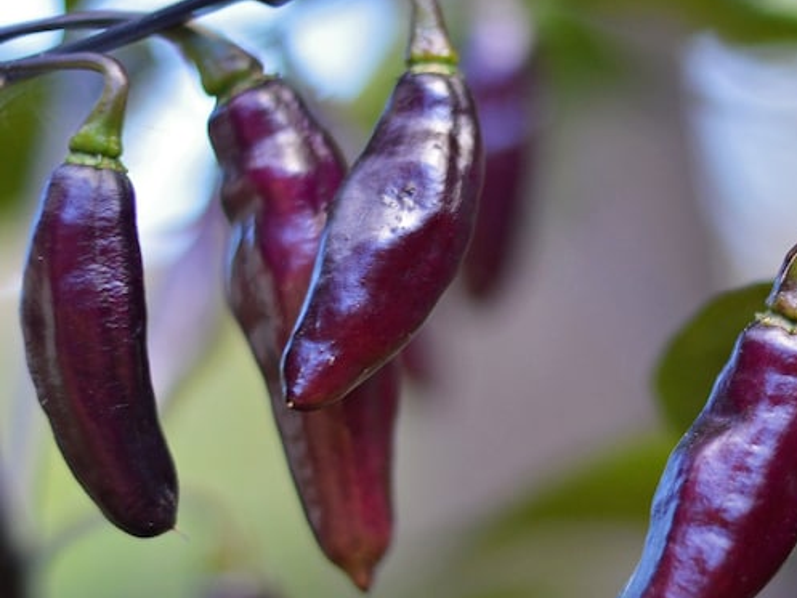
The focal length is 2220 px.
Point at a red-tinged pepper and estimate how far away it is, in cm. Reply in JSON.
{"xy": [271, 300], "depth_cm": 29.9}
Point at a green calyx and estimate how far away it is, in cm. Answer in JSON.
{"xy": [103, 121], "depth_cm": 28.4}
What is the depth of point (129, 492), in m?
0.279
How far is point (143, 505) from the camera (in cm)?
28.0
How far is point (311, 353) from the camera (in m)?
0.275
